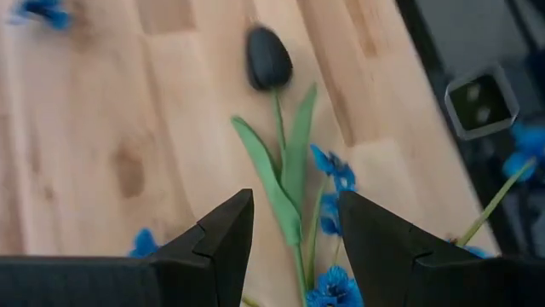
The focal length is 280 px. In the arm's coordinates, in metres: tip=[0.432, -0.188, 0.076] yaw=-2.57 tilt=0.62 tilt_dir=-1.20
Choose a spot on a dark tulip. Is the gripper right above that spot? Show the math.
Dark tulip: at (270, 58)
Going straight down, the gripper lands at: (273, 215)
Gap right in the image ≈ -0.005 m
Gap up in the image ≈ 0.108 m
Image right, in the arm's axes = (cos(yaw), sin(yaw)) = (cos(-2.57), sin(-2.57)) = (-0.841, -0.541)
Image up, in the arm's axes = (-sin(yaw), cos(yaw)) = (0.541, -0.841)
Move = gap right × image right + gap up × image up = -0.005 × (-0.841, -0.541) + 0.108 × (0.541, -0.841) = (0.063, -0.088) m
Target = tip + move = (0.432, -0.188) + (0.063, -0.088) = (0.495, -0.276) m
Length of the move = √(0.063² + (-0.088)²) = 0.108 m
Lined up (within 0.02 m)? 0.108 ≥ 0.02, so no
